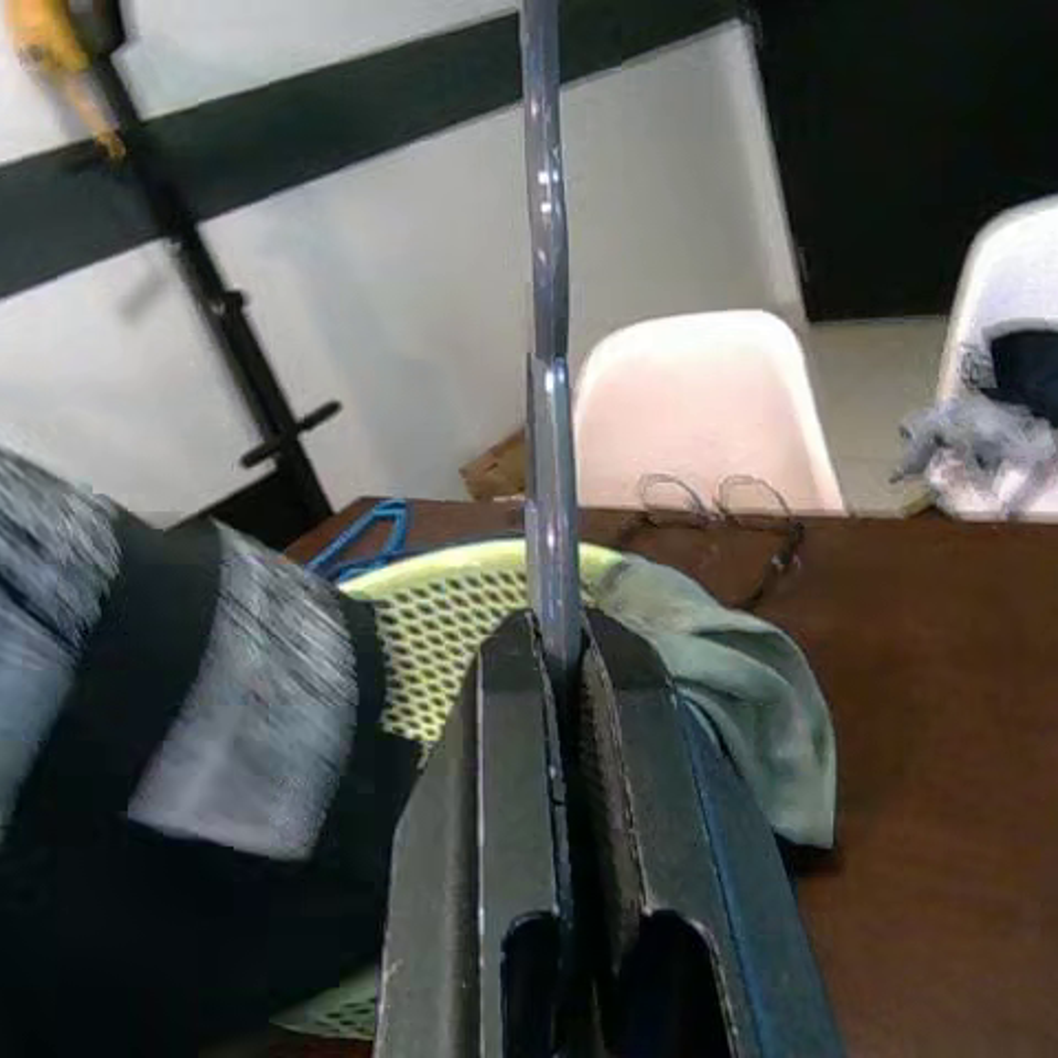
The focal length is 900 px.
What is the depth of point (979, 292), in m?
0.946
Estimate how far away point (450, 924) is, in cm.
6.7
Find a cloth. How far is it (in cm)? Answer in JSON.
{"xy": [737, 671], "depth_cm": 36.3}
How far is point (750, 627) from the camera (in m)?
0.383
